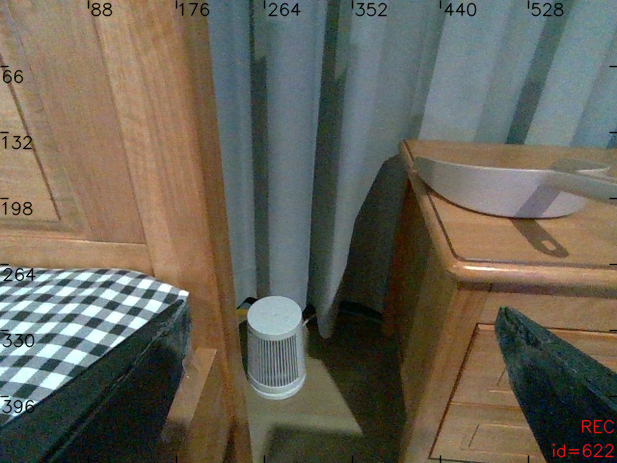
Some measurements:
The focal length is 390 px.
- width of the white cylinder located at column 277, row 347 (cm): 11.6
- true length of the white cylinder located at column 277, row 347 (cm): 22.1
